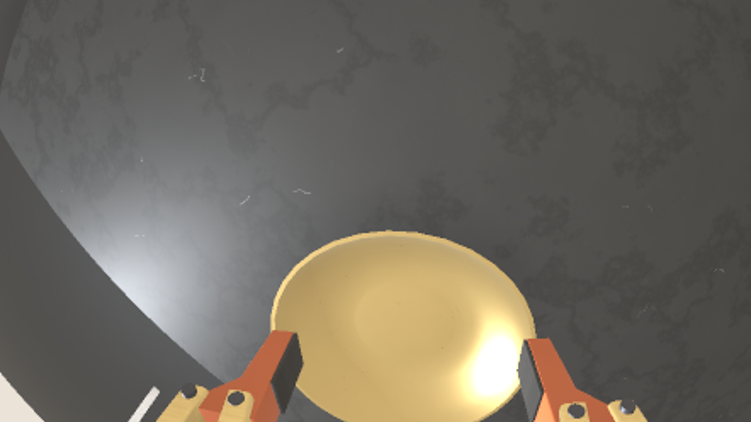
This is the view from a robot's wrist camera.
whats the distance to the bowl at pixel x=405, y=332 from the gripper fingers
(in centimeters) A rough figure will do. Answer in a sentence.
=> The straight-line distance between the gripper tips and the bowl is 18 centimetres.
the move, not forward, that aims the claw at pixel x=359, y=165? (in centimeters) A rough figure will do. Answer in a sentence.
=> Lining the jaws up with pixel x=359, y=165 requires a translation of 4 centimetres to the left and 3 centimetres up.
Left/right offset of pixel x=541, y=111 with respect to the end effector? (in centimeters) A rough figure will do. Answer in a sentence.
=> The left/right displacement of pixel x=541, y=111 relative to the tool tip is 8 centimetres to the right.
